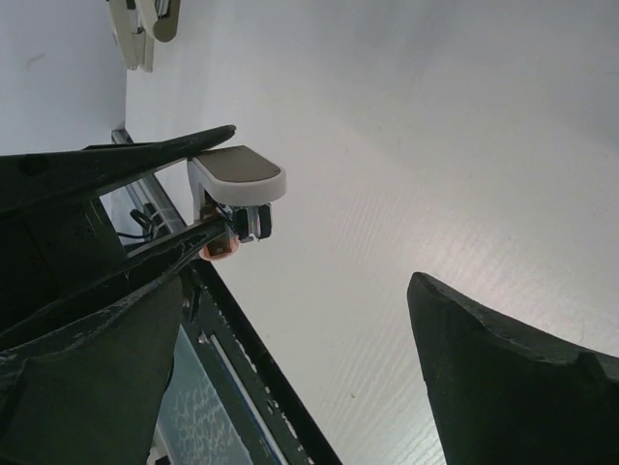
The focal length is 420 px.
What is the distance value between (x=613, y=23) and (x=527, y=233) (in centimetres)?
9.0

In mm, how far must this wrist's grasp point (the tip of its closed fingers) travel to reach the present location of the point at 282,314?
244

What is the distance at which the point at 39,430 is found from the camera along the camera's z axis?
0.07m

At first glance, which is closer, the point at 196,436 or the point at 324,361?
the point at 324,361

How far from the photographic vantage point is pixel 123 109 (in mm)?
737

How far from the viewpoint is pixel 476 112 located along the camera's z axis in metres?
0.21

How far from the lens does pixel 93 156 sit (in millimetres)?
151

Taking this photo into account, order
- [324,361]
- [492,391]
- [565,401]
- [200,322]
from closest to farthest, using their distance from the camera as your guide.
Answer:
[565,401] < [492,391] < [324,361] < [200,322]

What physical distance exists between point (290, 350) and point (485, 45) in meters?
0.29

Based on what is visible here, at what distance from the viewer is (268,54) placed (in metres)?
0.34

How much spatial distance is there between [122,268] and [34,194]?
0.04 m

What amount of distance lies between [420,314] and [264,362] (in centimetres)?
32.8

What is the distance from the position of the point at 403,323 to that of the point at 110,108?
0.67 meters

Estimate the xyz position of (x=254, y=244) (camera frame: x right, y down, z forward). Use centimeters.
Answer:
(-5.4, 1.2, 40.6)

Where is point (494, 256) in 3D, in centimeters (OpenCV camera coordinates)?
(9.4, 1.2, 21.2)

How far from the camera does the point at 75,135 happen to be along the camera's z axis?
28.18 inches

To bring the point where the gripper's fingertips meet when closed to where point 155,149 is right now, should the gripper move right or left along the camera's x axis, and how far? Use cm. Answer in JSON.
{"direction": "left", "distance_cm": 5.6}

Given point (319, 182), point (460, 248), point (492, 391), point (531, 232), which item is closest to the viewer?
point (492, 391)

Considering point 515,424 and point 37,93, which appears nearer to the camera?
point 515,424

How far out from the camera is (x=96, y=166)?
151 millimetres

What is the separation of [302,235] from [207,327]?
253 millimetres

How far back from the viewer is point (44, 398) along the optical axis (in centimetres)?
6.6

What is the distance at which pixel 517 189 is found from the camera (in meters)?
0.20

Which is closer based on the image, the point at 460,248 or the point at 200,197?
the point at 200,197

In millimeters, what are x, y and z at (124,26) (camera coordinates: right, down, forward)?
(-229, -254, 504)

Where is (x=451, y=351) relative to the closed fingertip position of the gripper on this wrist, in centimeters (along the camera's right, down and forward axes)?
(4.3, 1.4, -4.0)

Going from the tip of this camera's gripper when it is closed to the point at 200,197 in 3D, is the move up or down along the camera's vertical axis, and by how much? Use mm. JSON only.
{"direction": "up", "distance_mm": 32}
